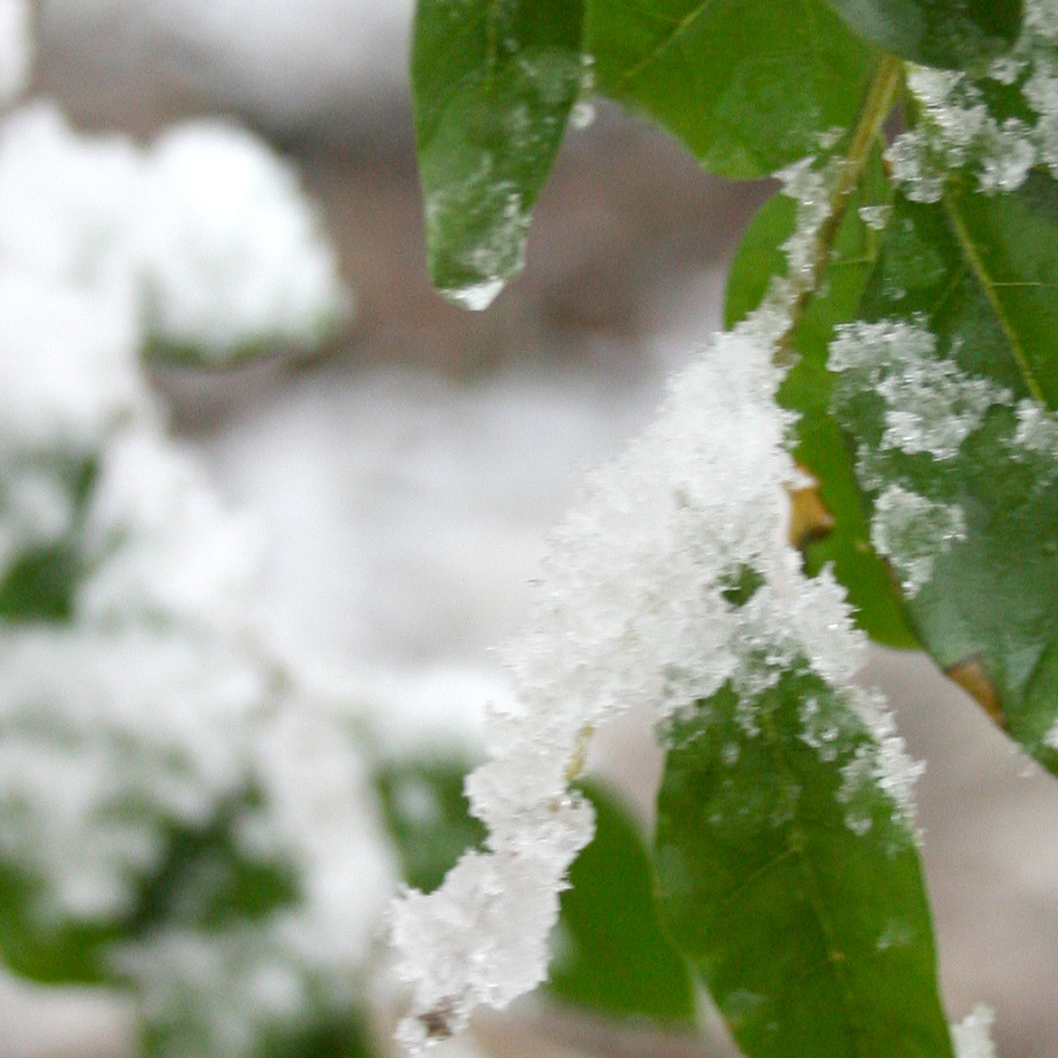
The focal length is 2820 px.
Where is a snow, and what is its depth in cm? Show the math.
Pixel: (630, 659)
Opposite edges: (414, 1039), (777, 316)
Apparent span = √((777 − 414)² + (1039 − 316)²) = 809 px
True span ≈ 5.1 cm
Depth = focal length × true span / apparent span = 2820 × 5.1 / 809 = 17.8 cm
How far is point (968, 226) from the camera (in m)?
0.18
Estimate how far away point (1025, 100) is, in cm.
17.9
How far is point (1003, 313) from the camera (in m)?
0.18
